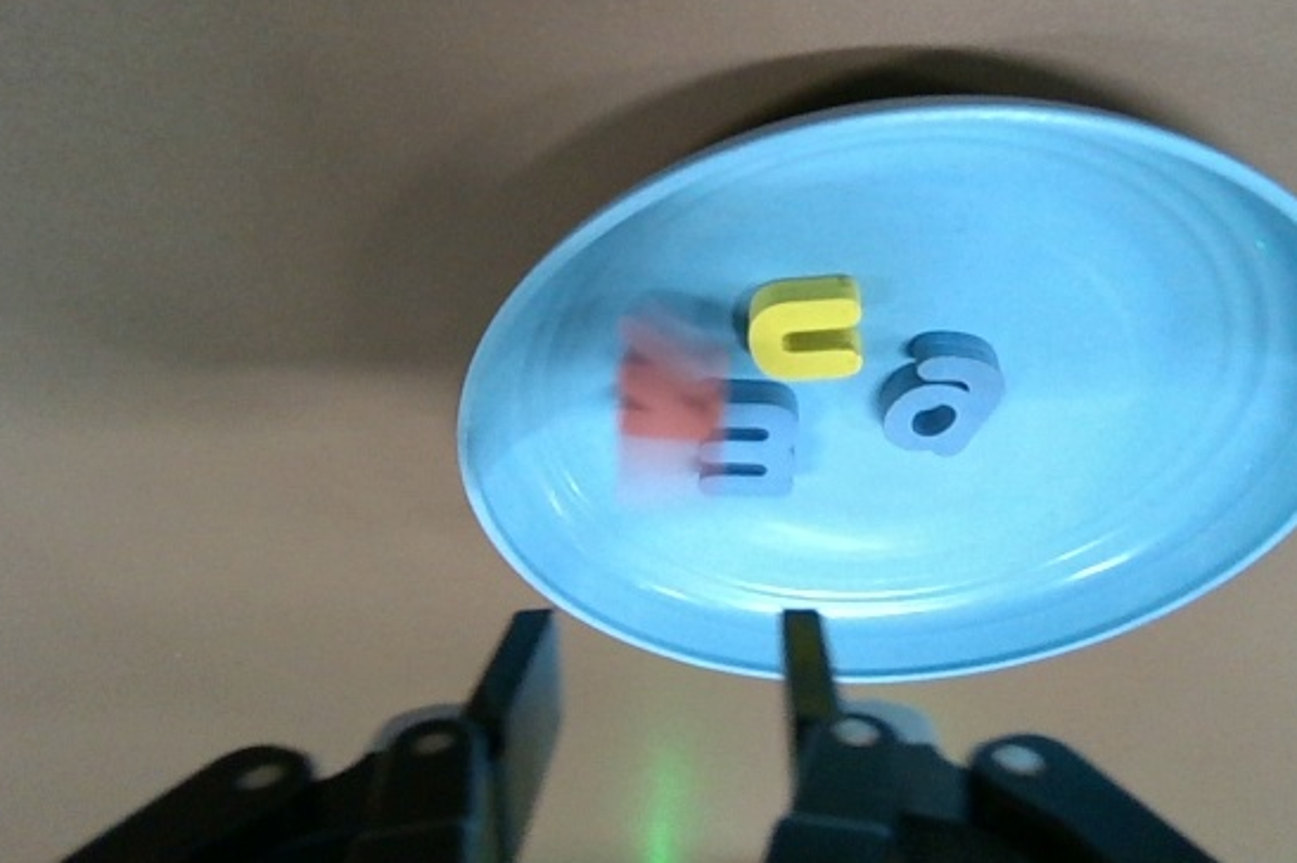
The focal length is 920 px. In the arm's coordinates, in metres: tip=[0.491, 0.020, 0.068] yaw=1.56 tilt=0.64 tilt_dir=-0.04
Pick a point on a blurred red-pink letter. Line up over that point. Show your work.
Blurred red-pink letter: at (669, 413)
Where the gripper would land: (681, 416)
Error right in the image ≈ -0.003 m
Error up in the image ≈ 0.001 m
Image right, in the arm's axes = (cos(yaw), sin(yaw)) = (cos(1.56), sin(1.56)) = (0.011, 1.000)
Image up, in the arm's axes = (-sin(yaw), cos(yaw)) = (-1.000, 0.011)
Move = error right · image right + error up · image up = -0.003 · (0.011, 1.000) + 0.001 · (-1.000, 0.011) = (-0.001, -0.003) m
Goal = tip + move = (0.491, 0.020) + (-0.001, -0.003) = (0.490, 0.017) m
Length of the move = √((-0.001)² + (-0.003)²) = 0.003 m
Lined up before the move (within 0.02 m)? 0.003 < 0.02, so yes
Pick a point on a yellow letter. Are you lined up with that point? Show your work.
Yellow letter: at (807, 328)
Where the gripper would land: (681, 416)
Error right in the image ≈ 0.027 m
Error up in the image ≈ 0.023 m
Image right, in the arm's axes = (cos(yaw), sin(yaw)) = (cos(1.56), sin(1.56)) = (0.011, 1.000)
Image up, in the arm's axes = (-sin(yaw), cos(yaw)) = (-1.000, 0.011)
Move = error right · image right + error up · image up = 0.027 · (0.011, 1.000) + 0.023 · (-1.000, 0.011) = (-0.023, 0.027) m
Goal = tip + move = (0.491, 0.020) + (-0.023, 0.027) = (0.468, 0.047) m
Length of the move = √((-0.023)² + 0.027²) = 0.035 m
Lined up (within 0.02 m)? 0.035 ≥ 0.02, so no
